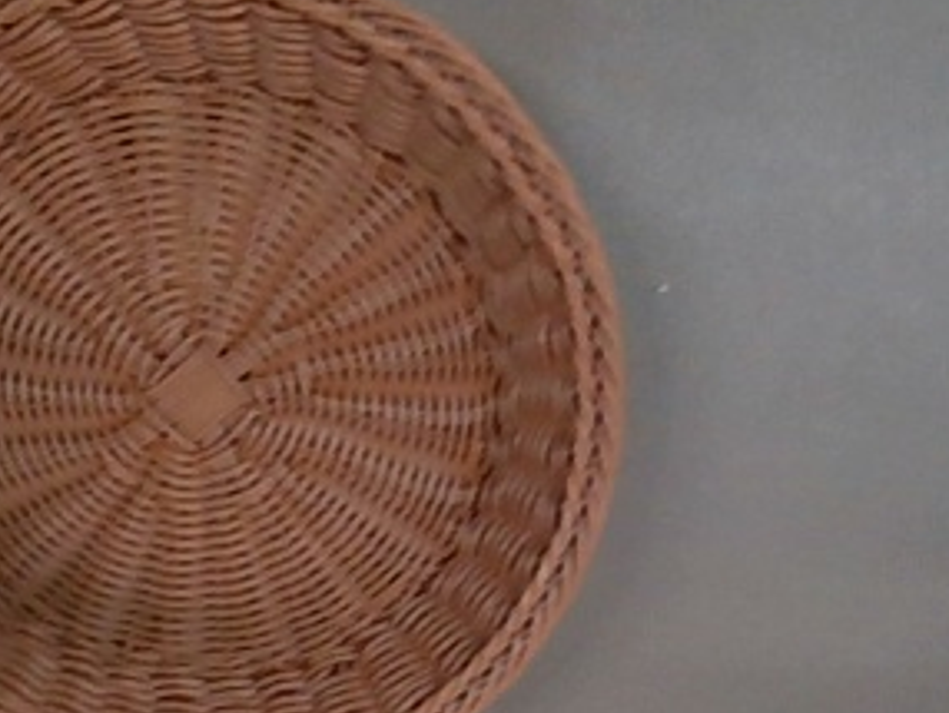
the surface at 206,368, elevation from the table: 16 millimetres
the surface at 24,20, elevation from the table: 53 millimetres
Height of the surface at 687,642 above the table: 0 millimetres
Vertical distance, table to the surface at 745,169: 0 millimetres
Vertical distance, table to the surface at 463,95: 58 millimetres
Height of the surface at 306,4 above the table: 60 millimetres
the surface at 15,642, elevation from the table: 21 millimetres
